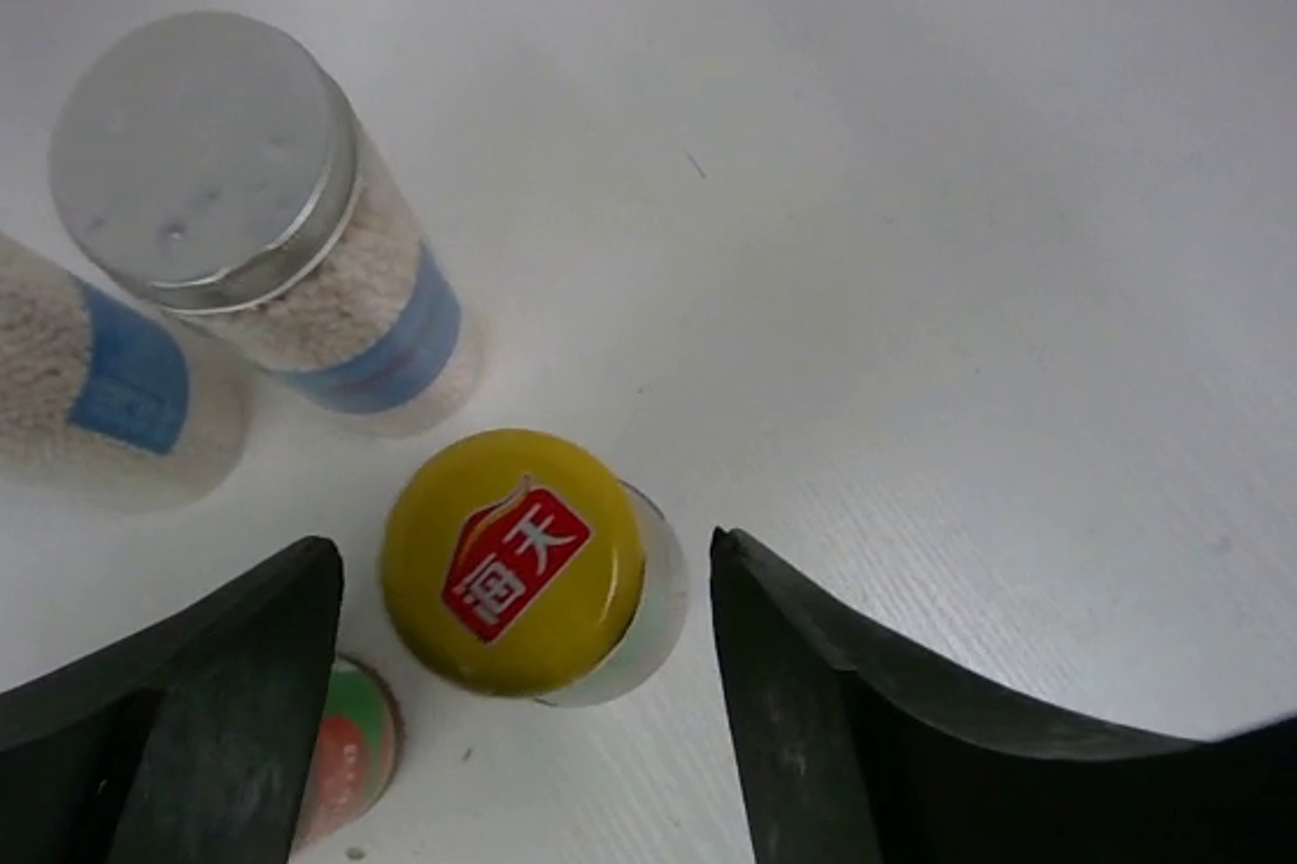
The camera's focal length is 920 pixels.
1. What width must the gripper clear to close on the short white blue-labelled bottle located at column 217, row 175?
4.9cm
2. From this vantage point, how far off is the short white blue-labelled bottle located at column 217, row 175?
16.8cm
